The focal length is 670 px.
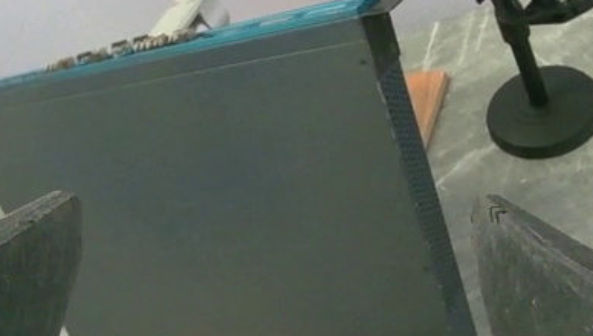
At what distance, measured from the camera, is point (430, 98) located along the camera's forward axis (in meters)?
0.73

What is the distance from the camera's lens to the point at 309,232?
19.57 inches

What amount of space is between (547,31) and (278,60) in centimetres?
40.9

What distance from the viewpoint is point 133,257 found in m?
0.61

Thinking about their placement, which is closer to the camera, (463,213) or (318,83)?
(318,83)

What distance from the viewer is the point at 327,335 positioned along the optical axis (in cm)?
54.4

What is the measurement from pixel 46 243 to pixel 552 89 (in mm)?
600

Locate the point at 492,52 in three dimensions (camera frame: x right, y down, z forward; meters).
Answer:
(0.220, -0.130, 0.736)

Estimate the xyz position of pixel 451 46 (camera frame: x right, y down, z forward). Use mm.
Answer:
(183, -144, 775)

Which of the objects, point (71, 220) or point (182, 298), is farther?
point (182, 298)

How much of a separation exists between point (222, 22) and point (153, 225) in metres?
0.19

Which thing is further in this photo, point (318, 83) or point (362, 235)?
point (362, 235)

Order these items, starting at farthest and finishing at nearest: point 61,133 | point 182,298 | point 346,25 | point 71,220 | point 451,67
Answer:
point 451,67 → point 182,298 → point 61,133 → point 346,25 → point 71,220

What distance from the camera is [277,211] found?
500 millimetres

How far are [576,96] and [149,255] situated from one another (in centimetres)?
42.6

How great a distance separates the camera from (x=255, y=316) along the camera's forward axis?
22.60 inches

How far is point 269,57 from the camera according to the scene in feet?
1.43

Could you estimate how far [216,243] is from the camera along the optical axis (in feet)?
1.80

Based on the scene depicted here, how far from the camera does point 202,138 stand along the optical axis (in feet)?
1.64

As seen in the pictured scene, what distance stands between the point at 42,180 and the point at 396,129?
357 millimetres

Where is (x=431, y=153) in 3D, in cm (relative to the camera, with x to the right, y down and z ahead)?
(14.0, -1.6, 69.0)

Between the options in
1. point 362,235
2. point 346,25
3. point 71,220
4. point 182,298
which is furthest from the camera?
point 182,298

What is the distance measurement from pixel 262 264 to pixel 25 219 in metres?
0.42
